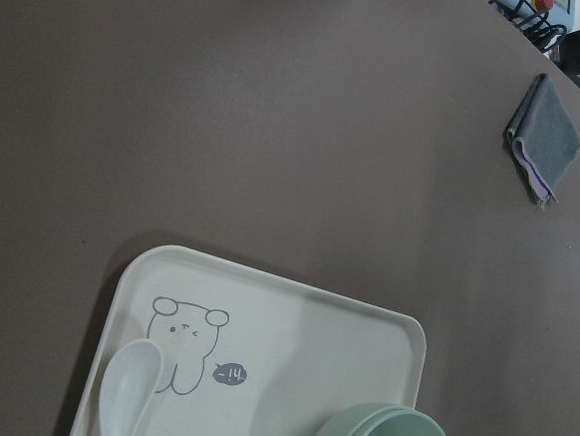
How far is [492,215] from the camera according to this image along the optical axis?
541 millimetres

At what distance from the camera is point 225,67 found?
1.121 ft

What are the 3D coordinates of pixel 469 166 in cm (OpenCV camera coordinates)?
(19.8, -5.7, 51.5)

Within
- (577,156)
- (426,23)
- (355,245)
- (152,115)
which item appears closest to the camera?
(152,115)

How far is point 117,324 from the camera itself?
0.963 ft

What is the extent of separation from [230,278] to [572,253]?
537mm

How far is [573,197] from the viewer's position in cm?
65.4

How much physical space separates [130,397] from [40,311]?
0.077m

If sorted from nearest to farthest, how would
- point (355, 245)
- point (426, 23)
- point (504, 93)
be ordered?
point (355, 245), point (426, 23), point (504, 93)

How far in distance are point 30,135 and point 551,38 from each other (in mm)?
713

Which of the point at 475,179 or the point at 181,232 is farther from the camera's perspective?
the point at 475,179

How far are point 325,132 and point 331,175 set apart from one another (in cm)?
3.7

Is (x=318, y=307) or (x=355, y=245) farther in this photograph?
(x=355, y=245)

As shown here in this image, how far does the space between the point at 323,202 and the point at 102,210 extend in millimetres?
181

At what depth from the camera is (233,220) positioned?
346 millimetres

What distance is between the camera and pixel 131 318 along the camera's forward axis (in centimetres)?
30.0

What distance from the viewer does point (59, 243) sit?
277 millimetres

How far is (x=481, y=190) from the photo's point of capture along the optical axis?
52.8 cm

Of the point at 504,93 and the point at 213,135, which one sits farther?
the point at 504,93

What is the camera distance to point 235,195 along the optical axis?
347 millimetres

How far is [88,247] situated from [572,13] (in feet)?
2.850

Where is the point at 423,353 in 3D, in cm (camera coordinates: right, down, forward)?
(13.1, 13.3, 45.8)

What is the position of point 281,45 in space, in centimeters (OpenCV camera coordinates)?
(-0.7, -13.7, 37.0)
